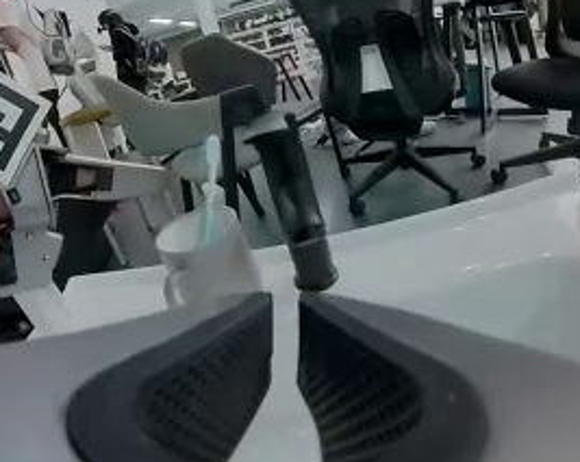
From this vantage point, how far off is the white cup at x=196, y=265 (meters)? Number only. 0.283
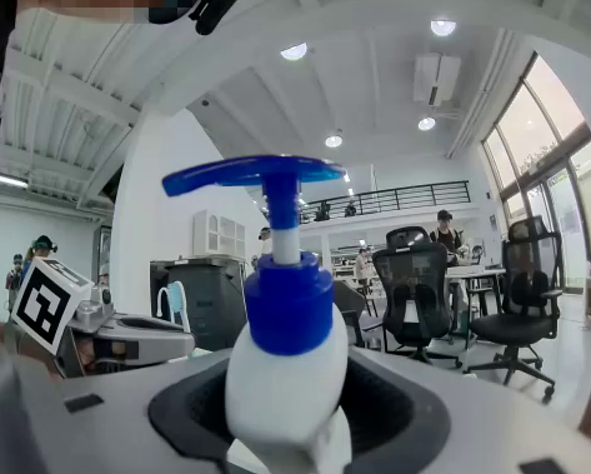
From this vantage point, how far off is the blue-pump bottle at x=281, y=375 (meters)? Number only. 0.055
